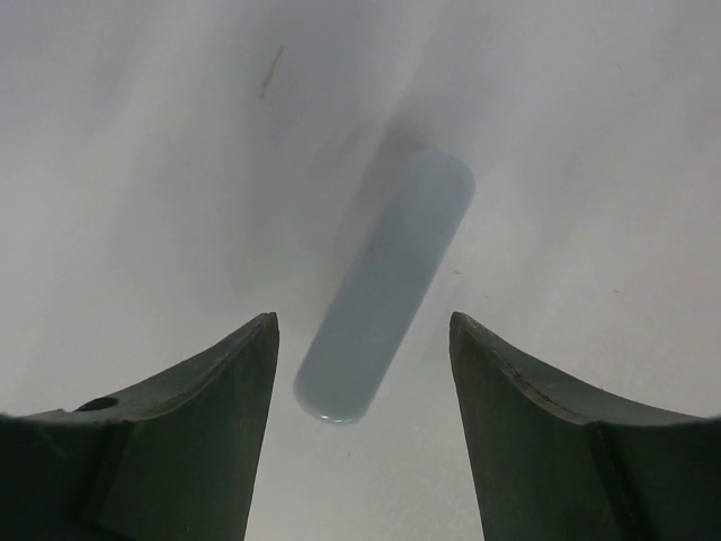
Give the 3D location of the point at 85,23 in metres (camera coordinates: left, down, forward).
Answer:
(0.137, -0.117, 0.219)

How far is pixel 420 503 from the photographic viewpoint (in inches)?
7.97

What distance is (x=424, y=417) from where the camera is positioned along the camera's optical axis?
20.0 cm

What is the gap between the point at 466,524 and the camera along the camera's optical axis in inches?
7.84

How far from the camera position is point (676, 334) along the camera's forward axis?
0.18 meters

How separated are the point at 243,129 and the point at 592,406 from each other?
0.19 metres

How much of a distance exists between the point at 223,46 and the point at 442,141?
0.367ft

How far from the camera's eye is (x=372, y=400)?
0.664 ft

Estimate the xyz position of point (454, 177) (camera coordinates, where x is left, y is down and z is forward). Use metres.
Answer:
(-0.041, -0.036, 0.191)

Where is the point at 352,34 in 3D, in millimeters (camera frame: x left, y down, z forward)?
(4, -100, 196)

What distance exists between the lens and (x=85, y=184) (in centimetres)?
22.4

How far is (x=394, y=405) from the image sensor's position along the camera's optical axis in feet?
0.66

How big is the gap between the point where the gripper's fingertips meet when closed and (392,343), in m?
0.06

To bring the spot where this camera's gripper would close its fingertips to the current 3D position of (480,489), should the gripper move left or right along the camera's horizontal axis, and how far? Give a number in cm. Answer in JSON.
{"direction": "right", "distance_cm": 3.2}

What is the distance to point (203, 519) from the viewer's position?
84mm

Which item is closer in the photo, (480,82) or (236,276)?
(480,82)

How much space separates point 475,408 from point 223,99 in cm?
17.7

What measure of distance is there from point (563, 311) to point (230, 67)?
18.7cm

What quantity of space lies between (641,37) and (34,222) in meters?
0.30

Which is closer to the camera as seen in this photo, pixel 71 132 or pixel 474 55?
pixel 474 55

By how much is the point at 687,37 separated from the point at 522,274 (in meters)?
0.11

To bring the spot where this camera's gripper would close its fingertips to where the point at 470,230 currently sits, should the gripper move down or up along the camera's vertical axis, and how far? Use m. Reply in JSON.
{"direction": "up", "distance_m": 0.030}

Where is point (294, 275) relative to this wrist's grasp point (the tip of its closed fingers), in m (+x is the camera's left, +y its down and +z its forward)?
(0.030, -0.010, 0.058)

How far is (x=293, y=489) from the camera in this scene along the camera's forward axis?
0.702 feet

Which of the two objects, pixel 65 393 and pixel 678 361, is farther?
pixel 65 393
